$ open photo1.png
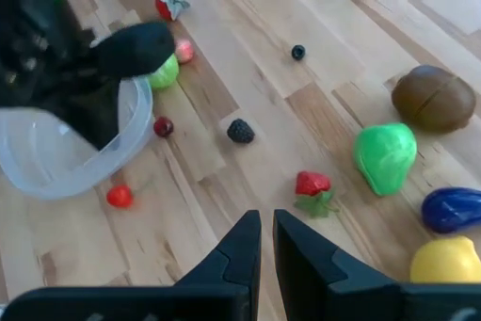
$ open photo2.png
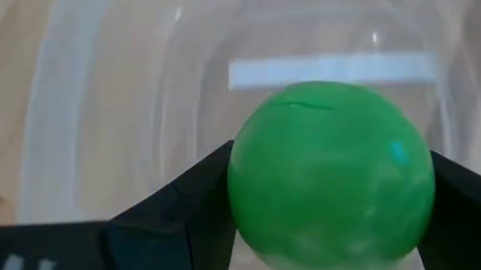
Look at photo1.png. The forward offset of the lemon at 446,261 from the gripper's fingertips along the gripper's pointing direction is 9 centimeters.
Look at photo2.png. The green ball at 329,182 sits 4 centimeters from the gripper's fingertips.
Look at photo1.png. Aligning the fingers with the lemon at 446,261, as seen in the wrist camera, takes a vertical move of 8 centimeters down.
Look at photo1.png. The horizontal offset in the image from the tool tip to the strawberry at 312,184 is 5 centimeters right.
